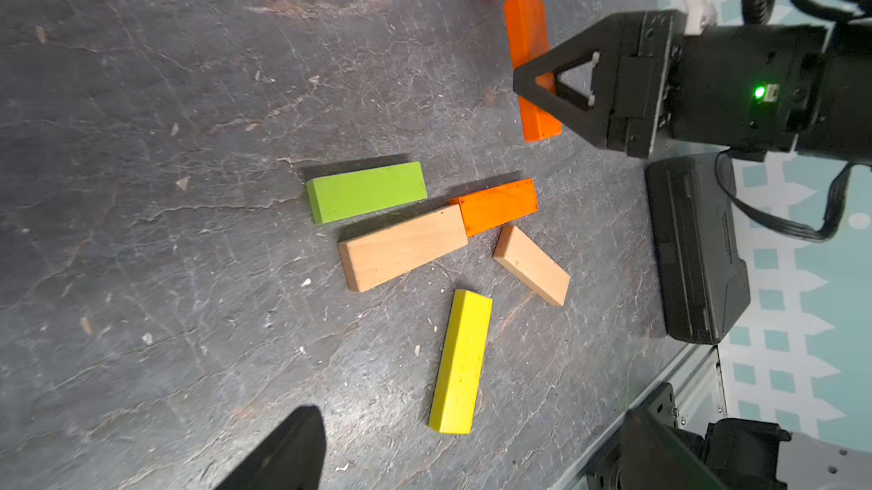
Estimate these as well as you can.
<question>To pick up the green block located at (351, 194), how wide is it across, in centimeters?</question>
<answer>2.4 cm</answer>
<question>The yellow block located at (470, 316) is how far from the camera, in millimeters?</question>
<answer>281 mm</answer>
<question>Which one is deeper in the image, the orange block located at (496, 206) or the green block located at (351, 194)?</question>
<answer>The orange block</answer>
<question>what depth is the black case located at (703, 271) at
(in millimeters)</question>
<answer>485 mm</answer>
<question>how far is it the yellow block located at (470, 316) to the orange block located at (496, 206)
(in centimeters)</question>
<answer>8.3 cm</answer>
